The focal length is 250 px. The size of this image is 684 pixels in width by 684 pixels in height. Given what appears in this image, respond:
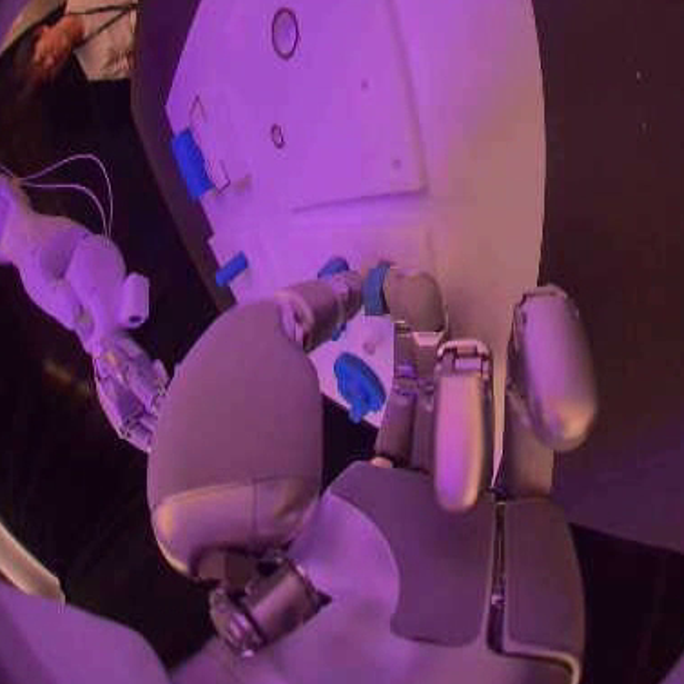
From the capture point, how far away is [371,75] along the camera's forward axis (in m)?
0.077

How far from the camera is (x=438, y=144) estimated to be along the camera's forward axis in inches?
3.22

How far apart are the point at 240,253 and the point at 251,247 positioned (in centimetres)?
1.6

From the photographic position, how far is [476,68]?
2.20 inches

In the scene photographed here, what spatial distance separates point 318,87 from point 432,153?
0.063m

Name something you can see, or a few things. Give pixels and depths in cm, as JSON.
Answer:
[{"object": "board", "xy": [351, 51], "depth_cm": 7.5}]

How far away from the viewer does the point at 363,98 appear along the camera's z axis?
8.5cm

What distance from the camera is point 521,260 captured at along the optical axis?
0.275 ft

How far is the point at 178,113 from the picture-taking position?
0.663 feet

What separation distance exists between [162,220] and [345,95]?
2.216ft

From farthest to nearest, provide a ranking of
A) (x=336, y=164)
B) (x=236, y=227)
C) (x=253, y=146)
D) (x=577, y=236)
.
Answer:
(x=236, y=227) > (x=253, y=146) > (x=336, y=164) > (x=577, y=236)

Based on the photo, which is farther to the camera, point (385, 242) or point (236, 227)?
point (236, 227)

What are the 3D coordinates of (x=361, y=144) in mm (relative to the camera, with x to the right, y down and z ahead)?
(8, -73, 98)

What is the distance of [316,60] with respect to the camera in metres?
0.085

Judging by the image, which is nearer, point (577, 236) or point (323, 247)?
point (577, 236)

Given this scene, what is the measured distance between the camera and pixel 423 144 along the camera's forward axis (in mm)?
85

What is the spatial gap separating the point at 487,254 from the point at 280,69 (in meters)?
0.134

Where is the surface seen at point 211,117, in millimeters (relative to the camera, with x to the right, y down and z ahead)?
(-106, -137, 144)
